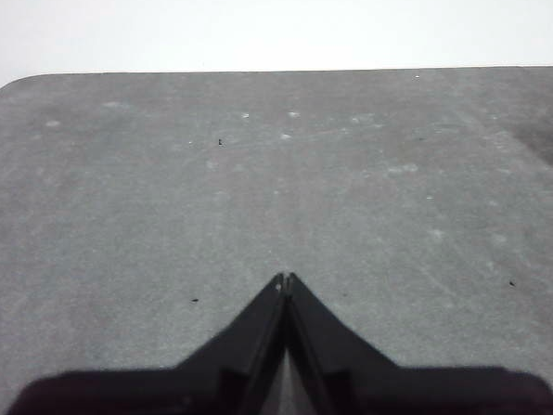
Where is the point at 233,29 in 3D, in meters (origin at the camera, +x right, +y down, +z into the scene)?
(-0.067, -0.279, 0.660)

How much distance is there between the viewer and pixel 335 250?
0.320m

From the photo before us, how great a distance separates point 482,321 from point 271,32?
1.806ft

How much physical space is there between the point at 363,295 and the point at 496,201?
0.593ft

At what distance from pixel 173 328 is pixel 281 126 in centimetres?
31.3

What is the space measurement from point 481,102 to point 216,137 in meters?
0.368

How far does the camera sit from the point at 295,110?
558 mm

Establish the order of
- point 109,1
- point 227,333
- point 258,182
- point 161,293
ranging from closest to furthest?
point 227,333
point 161,293
point 258,182
point 109,1

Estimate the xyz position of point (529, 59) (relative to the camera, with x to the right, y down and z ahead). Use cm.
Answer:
(43.6, -25.5, 71.8)

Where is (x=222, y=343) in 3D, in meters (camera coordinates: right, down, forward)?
(-0.011, 0.028, 0.088)

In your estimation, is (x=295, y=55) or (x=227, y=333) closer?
(x=227, y=333)

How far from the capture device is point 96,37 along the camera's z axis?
654mm

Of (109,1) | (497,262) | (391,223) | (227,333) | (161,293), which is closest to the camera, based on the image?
(227,333)

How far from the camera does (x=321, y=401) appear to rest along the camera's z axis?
0.077 m

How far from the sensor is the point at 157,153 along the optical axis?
452 millimetres

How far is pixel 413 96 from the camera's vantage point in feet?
1.964

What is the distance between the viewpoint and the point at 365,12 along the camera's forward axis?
0.659 meters

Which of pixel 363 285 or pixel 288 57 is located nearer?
pixel 363 285

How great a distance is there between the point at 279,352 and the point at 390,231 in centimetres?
24.3

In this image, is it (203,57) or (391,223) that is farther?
(203,57)

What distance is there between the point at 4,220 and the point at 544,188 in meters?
0.478

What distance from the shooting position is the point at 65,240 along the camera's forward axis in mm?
331

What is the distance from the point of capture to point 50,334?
0.257 metres
